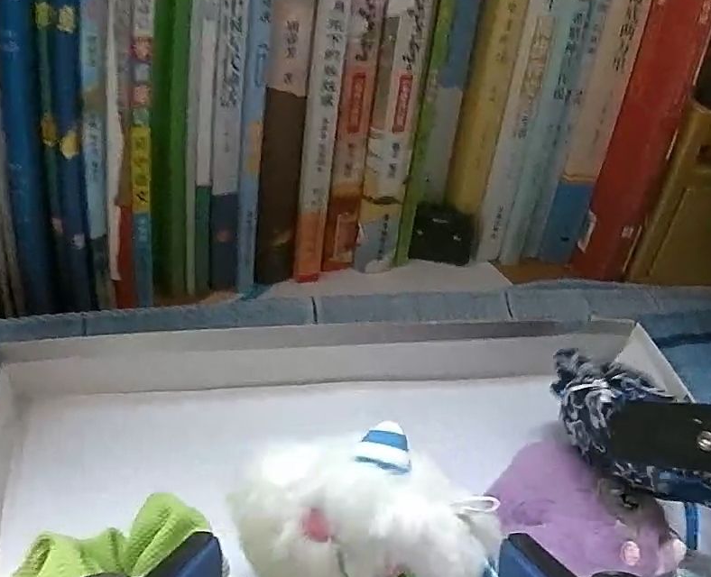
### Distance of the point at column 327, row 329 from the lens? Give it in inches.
11.4 in

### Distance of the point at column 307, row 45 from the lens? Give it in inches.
11.7 in

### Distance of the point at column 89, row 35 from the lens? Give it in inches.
9.3 in

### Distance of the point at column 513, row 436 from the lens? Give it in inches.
11.4 in

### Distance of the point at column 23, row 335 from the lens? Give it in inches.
10.5 in

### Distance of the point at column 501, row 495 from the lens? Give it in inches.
9.4 in

